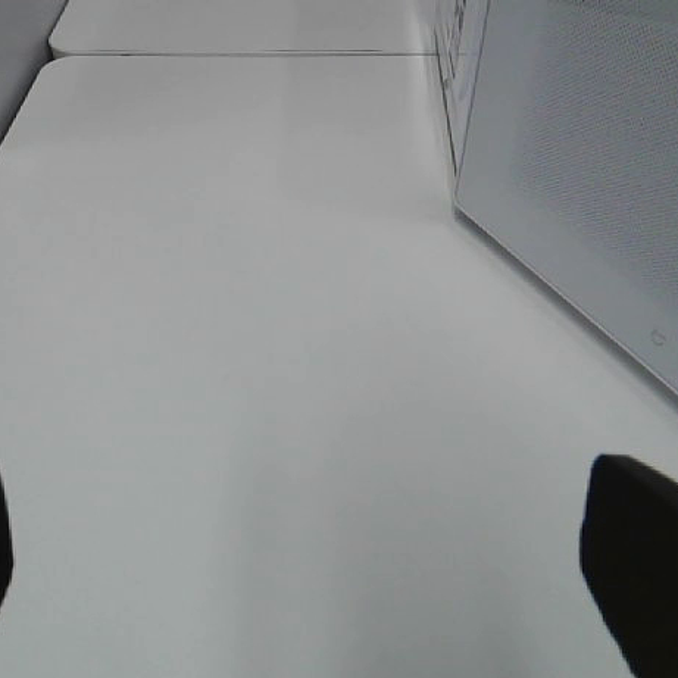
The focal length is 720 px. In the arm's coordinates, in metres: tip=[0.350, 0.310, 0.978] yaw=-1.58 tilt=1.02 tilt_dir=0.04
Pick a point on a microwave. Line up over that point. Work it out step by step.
Microwave: at (609, 121)
Where the gripper would land: below the picture
Gap right in the picture ≈ 0.152 m
Gap up in the picture ≈ 0.257 m
Picture right, in the arm's axes = (cos(yaw), sin(yaw)) = (cos(-1.58), sin(-1.58)) = (-0.009, -1.000)
Picture up, in the arm's axes = (-sin(yaw), cos(yaw)) = (1.000, -0.009)
Move = gap right × picture right + gap up × picture up = 0.152 × (-0.009, -1.000) + 0.257 × (1.000, -0.009) = (0.256, -0.154) m
Goal = tip + move = (0.350, 0.310) + (0.256, -0.154) = (0.606, 0.156) m
Distance to move = √(0.256² + (-0.154)²) = 0.299 m
Lined up already (within 0.02 m)? 0.299 ≥ 0.02, so no
